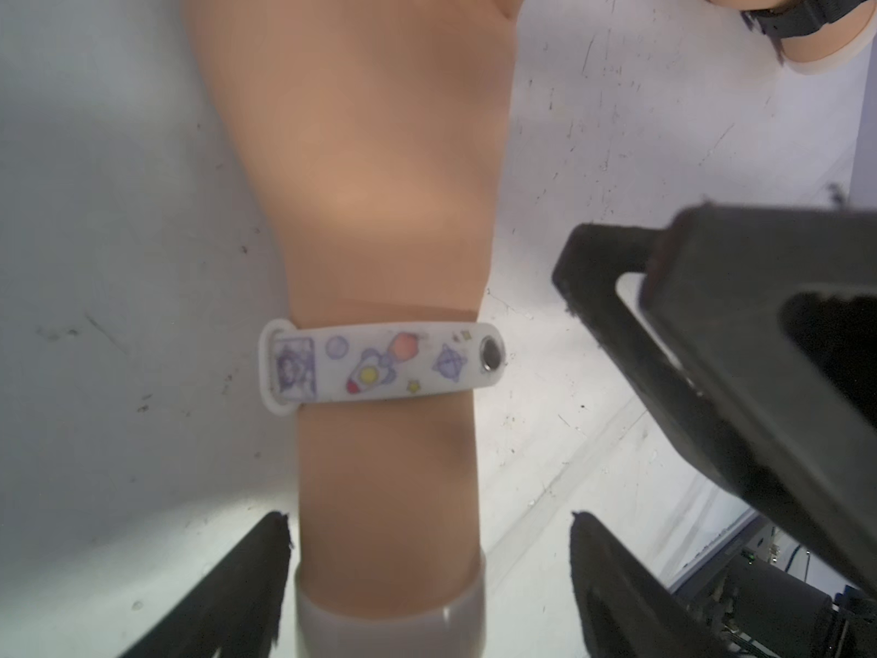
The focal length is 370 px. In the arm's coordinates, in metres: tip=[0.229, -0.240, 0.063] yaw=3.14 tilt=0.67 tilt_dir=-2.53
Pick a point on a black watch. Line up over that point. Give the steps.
Black watch: pixel (784, 26)
Spot straight below the gripper: (434, 533)
Gap right in the image: about 0.268 m
Gap up in the image: about 0.207 m
Image right, in the arm's axes = (cos(yaw), sin(yaw)) = (cos(3.14), sin(3.14)) = (-1.000, 0.002)
Image up, in the arm's axes = (-sin(yaw), cos(yaw)) = (-0.002, -1.000)
Move = gap right * image right + gap up * image up = 0.268 * (-1.000, 0.002) + 0.207 * (-0.002, -1.000) = (-0.268, -0.206) m
Target = tip + move = (0.229, -0.240) + (-0.268, -0.206) = (-0.039, -0.446) m
Distance to move = sqrt((-0.268)^2 + (-0.206)^2) = 0.338 m
Lined up before moving (within 0.02 m)? 0.338 >= 0.02, so no
